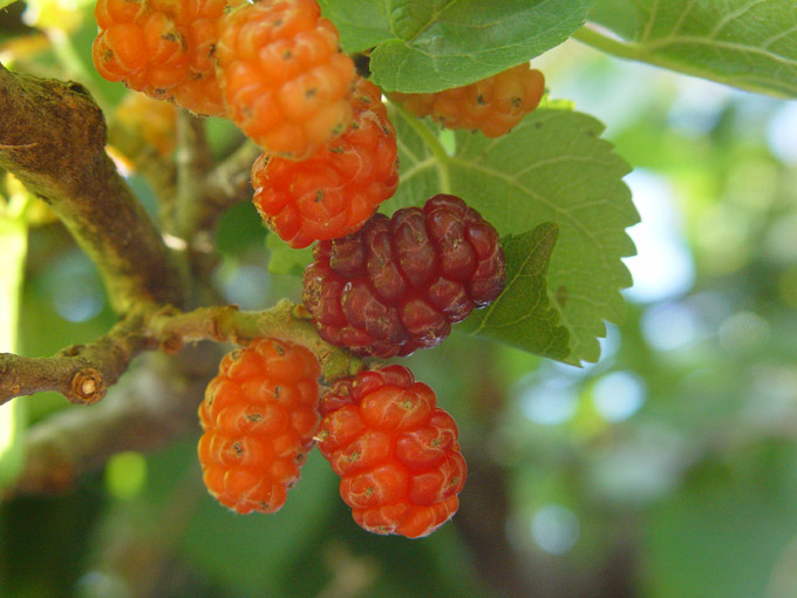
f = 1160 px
Of the pair the dark purple mulberry at pixel 404,279 and the green leaf at pixel 533,197, the one farther out is the green leaf.
Looking through the camera, the orange mulberry at pixel 259,423 is about 5.1 inches away.
In camera coordinates, the branch at pixel 252,330 has a depth of 5.3 inches.
The camera's distance to the spot at 273,345 is greater than its distance to the spot at 338,89 by 1.0 inches.
The actual distance between the branch at pixel 252,330 and the orange mulberry at pixel 259,423 is close to 0.5 inches.
Taking depth into account, the green leaf at pixel 533,197 and the dark purple mulberry at pixel 404,279 are 1.3 inches apart.
